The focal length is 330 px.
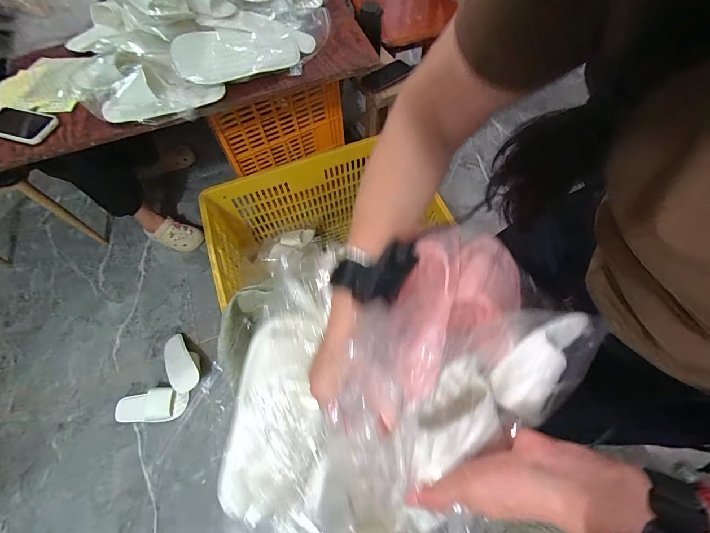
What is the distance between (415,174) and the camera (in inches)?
12.47

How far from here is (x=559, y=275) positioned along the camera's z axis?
0.479m

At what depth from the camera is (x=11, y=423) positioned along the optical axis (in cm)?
109.9

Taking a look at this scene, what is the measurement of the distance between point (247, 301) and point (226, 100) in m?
0.475

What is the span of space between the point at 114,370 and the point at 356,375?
1259 millimetres

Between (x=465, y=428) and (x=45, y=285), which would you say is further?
(x=45, y=285)

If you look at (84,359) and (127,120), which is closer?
(127,120)

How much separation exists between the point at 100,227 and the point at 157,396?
0.928 meters

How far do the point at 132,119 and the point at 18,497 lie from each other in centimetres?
120.1

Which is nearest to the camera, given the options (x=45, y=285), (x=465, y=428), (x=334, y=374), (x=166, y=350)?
(x=465, y=428)

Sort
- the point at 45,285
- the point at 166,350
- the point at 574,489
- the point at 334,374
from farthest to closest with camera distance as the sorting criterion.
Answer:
the point at 45,285 > the point at 166,350 > the point at 334,374 > the point at 574,489

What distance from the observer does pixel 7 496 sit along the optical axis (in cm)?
100.6

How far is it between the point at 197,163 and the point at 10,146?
90.9cm

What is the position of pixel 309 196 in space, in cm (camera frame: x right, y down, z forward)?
(-16.3, -25.1, 116.4)

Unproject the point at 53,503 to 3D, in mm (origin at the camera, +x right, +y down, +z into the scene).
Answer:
(-914, 720, 987)

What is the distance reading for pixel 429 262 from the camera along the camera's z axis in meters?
0.307

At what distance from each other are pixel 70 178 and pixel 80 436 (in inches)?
35.63

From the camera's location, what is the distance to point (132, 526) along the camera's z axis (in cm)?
95.3

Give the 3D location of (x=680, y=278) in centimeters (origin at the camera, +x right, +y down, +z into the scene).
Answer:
(20.7, 0.7, 20.6)

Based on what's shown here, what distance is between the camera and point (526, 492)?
24.1cm

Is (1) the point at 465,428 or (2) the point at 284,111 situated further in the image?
(2) the point at 284,111

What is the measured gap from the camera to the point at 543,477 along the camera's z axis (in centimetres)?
24.2

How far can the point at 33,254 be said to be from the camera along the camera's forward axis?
55.58 inches
